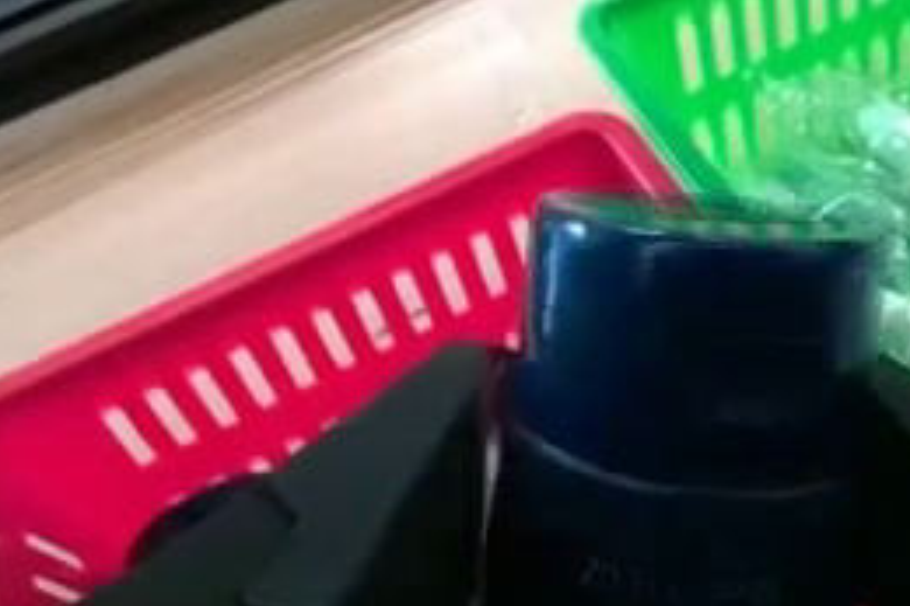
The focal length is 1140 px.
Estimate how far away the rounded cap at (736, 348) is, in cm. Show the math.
Real span ≈ 2.6 cm
Opposite edges: (528, 324), (865, 364)
Span in the image = sqrt((865 - 528)^2 + (364 - 324)^2) = 339 px
Depth = focal length * real span / span in the image = 1140 * 2.6 / 339 = 8.7 cm
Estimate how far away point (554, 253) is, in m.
0.088
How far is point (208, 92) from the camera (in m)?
0.284
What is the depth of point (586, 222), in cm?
8.7
